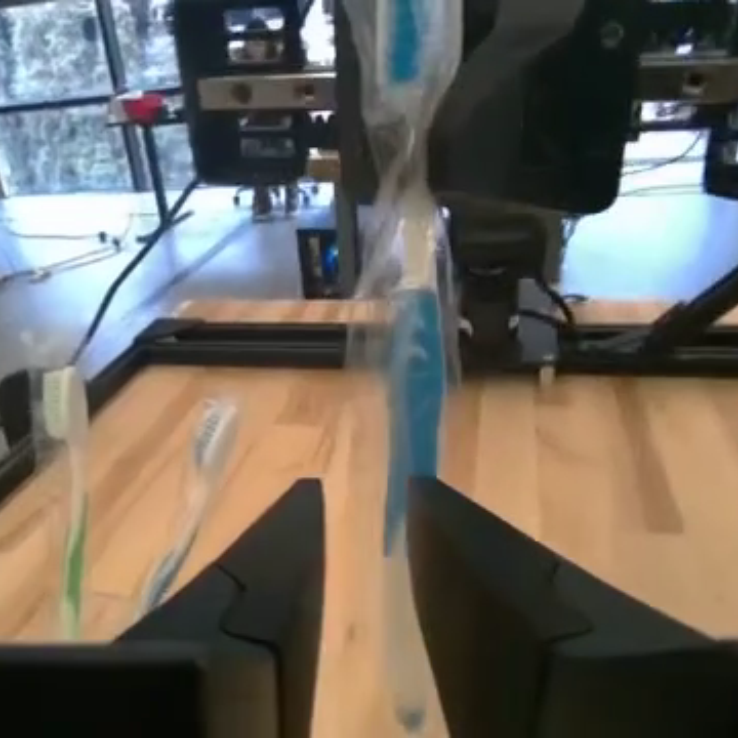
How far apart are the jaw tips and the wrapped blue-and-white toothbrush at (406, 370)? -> 0.022 meters
